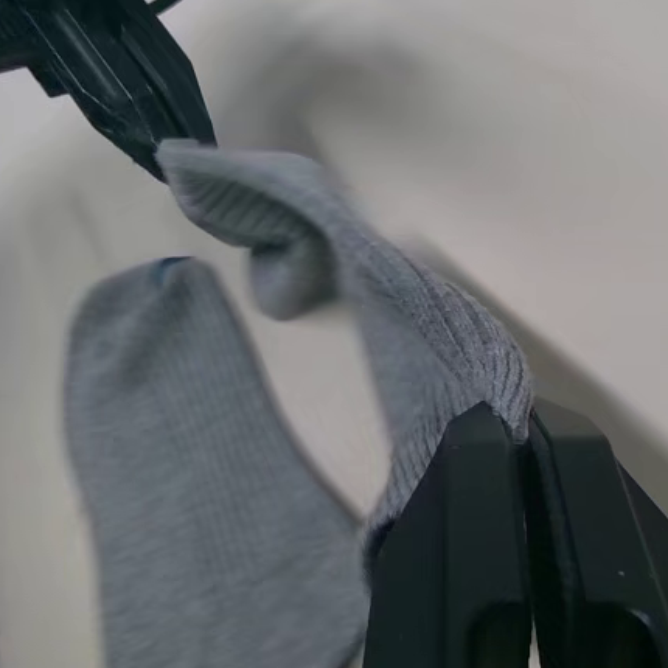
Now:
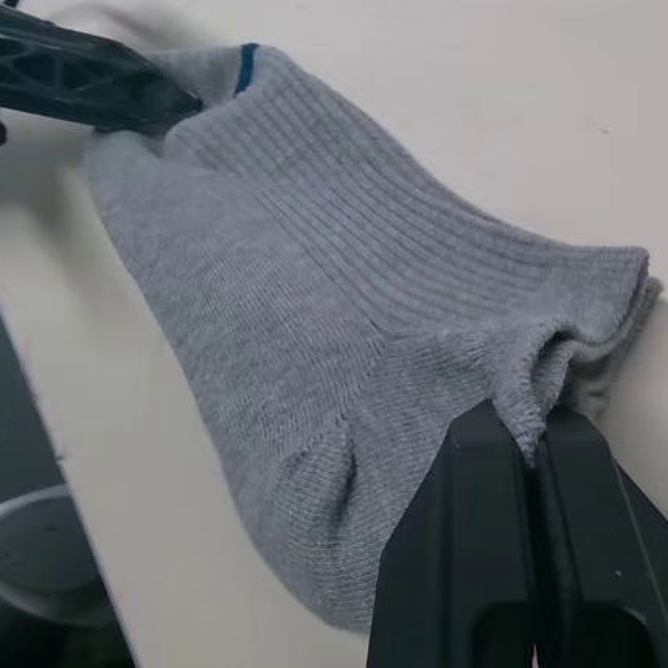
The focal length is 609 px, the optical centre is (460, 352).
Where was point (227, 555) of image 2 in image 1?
out of view
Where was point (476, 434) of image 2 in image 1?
on the gripper
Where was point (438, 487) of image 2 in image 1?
on the gripper
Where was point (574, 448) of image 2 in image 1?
on the gripper
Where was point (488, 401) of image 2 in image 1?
on the gripper
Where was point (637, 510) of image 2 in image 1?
on the gripper
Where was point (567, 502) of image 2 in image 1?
on the gripper
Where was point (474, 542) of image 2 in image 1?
on the gripper
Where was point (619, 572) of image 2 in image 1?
on the gripper
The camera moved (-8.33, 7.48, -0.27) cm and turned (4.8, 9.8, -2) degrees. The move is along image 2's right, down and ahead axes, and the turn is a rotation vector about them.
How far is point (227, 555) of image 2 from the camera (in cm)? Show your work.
Same point in image 1: out of view, so can't triangulate
Depth ≈ 12.3 cm
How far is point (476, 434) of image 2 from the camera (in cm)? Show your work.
Same point in image 1: it moves with the camera, so can't triangulate
Depth ≈ 7.7 cm
